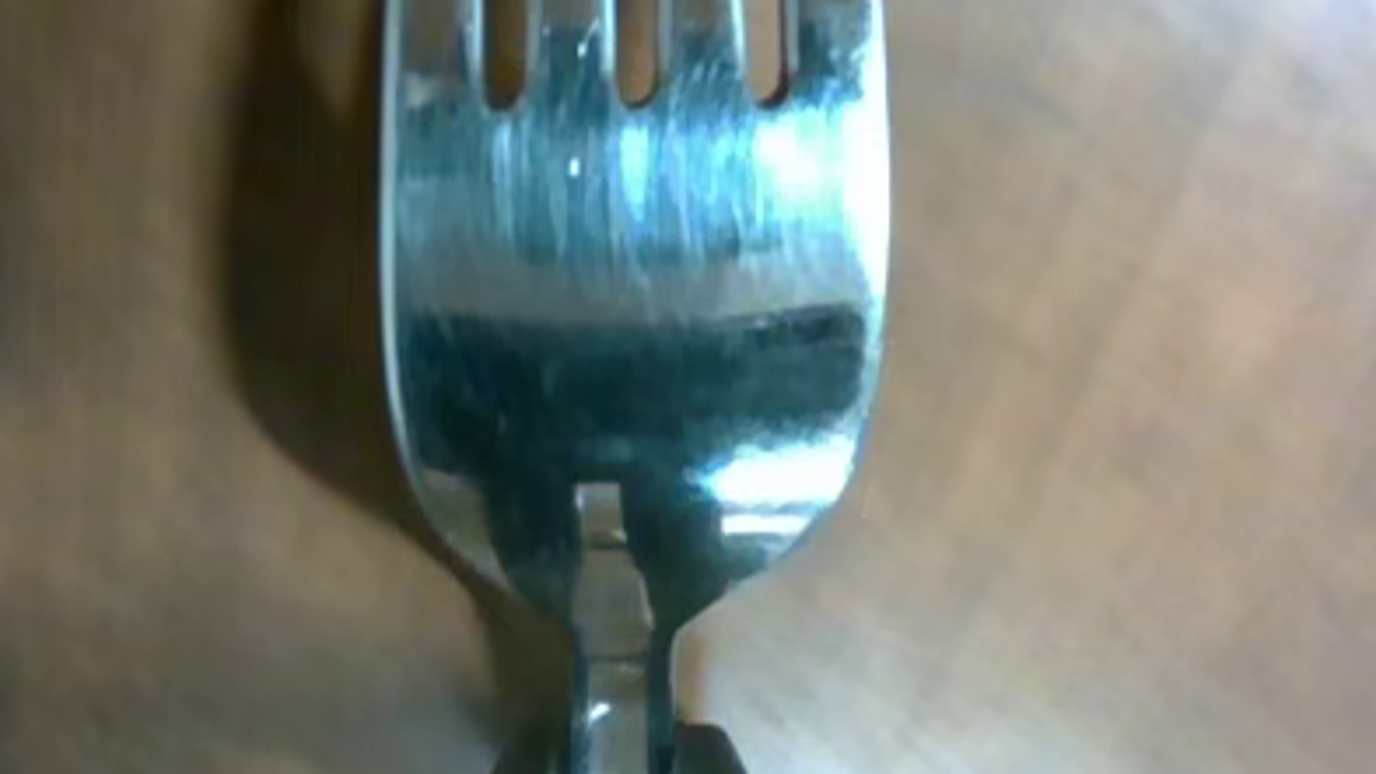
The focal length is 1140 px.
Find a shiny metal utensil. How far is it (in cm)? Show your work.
Location: (631, 246)
Opposite edges: (390, 362), (877, 362)
Span in pixels = 877 − 390 = 487 px
Real span ≈ 2.9 cm
Depth = focal length × real span ÷ span in pixels = 1140 × 2.9 ÷ 487 = 6.8 cm
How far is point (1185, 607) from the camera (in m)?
0.097
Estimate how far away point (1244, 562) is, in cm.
9.5
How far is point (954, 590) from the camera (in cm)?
9.4
